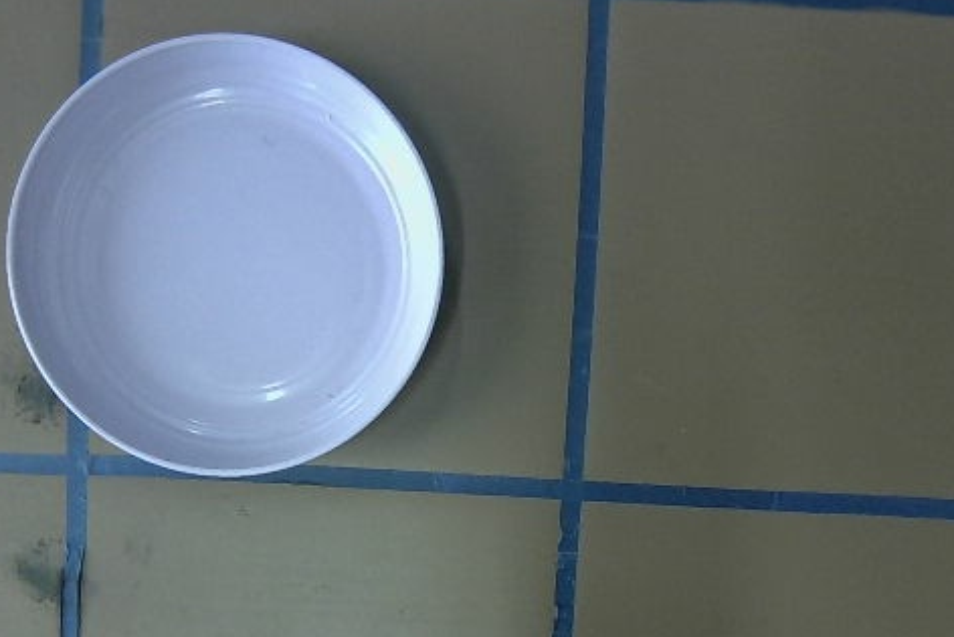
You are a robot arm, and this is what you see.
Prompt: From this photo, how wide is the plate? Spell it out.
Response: Twenty centimetres.

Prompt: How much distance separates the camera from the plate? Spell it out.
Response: Forty-five centimetres.

